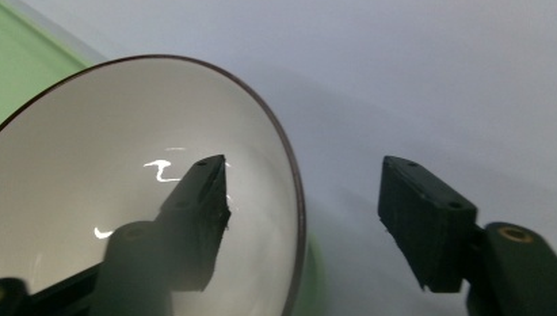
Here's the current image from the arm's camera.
The picture puts the bowl at (x=126, y=200) at a depth of 14 cm.
Behind the spot at pixel (x=473, y=235), at a greater camera distance, sits the spot at pixel (x=279, y=18), by 11 cm.
The spot at pixel (x=227, y=242) is at a depth of 13 cm.
Measured in 3D, the distance from the spot at pixel (x=473, y=235) to the bowl at (x=126, y=200) is 14 cm.
The distance from the camera to the spot at pixel (x=221, y=21) comes out to 19 cm.
